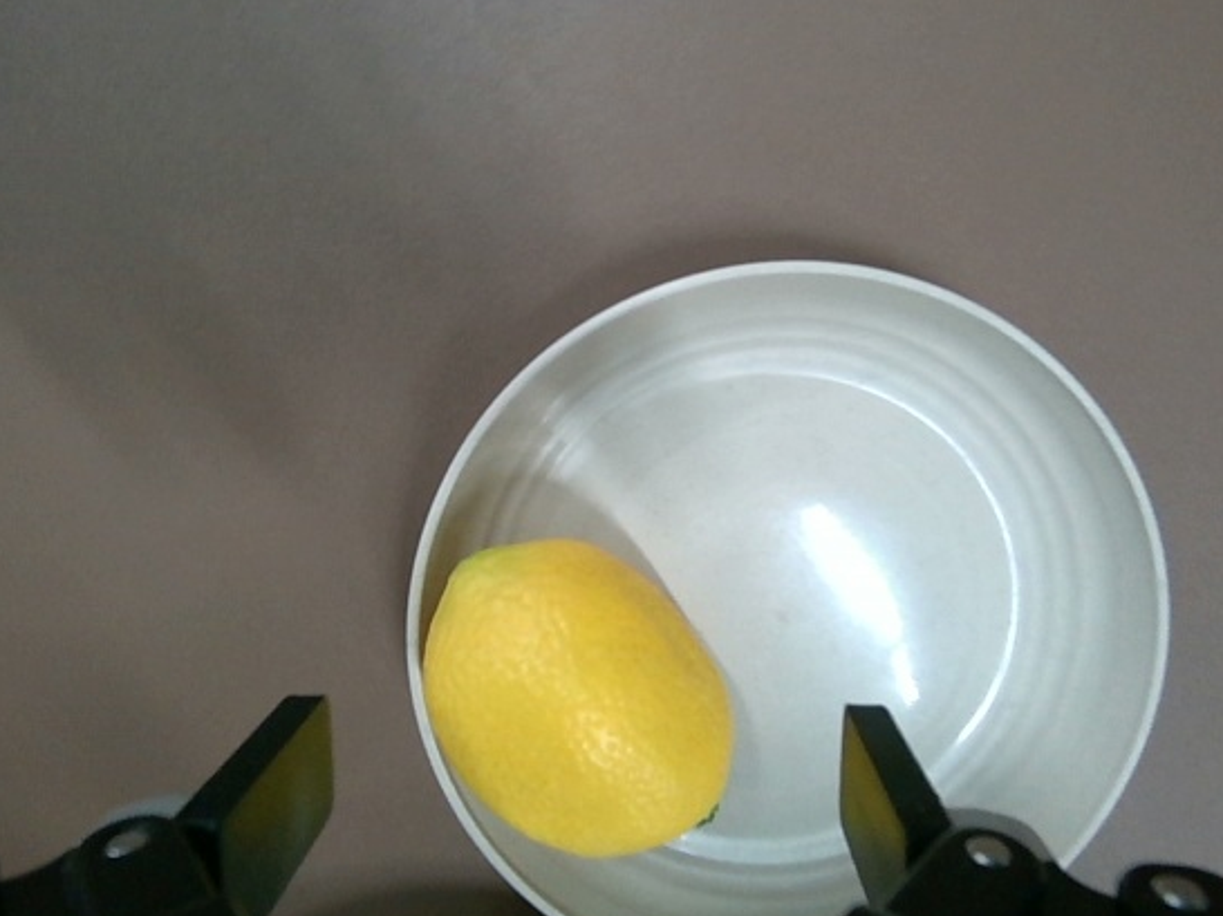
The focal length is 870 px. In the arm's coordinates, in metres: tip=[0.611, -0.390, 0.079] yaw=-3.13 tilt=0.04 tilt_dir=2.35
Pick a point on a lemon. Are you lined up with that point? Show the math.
Lemon: at (579, 704)
Where the gripper would land: (592, 694)
Gap right in the image ≈ -0.003 m
Gap up in the image ≈ -0.002 m
Image right, in the arm's axes = (cos(yaw), sin(yaw)) = (cos(-3.13), sin(-3.13)) = (-1.000, -0.012)
Image up, in the arm's axes = (-sin(yaw), cos(yaw)) = (0.012, -1.000)
Move = gap right · image right + gap up · image up = -0.003 · (-1.000, -0.012) + (-0.002) · (0.012, -1.000) = (0.003, 0.002) m
New position = tip + move = (0.611, -0.390) + (0.003, 0.002) = (0.614, -0.388) m
Length of the move = √(0.003² + 0.002²) = 0.004 m
Lined up (within 0.02 m)? 0.004 < 0.02, so yes
